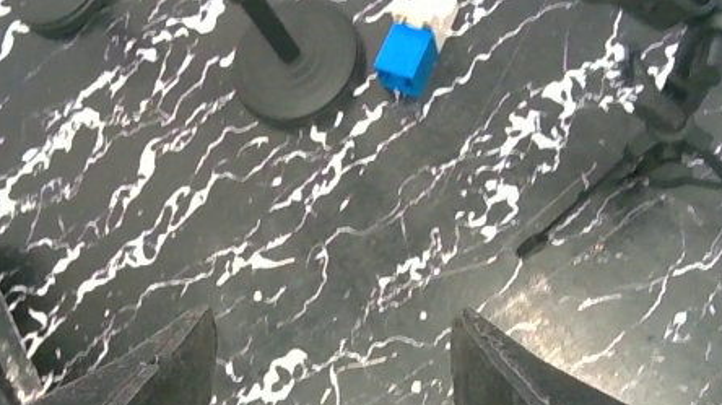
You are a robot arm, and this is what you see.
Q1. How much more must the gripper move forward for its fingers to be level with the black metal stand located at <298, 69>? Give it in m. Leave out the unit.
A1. 0.343

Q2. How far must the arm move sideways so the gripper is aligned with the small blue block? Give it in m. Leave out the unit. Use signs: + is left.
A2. -0.051

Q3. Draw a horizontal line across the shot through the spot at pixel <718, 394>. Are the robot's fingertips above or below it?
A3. Above.

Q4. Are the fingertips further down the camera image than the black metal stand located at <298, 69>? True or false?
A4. True.

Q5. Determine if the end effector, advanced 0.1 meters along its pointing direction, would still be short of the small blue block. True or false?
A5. True.

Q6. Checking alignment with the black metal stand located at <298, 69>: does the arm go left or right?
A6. left

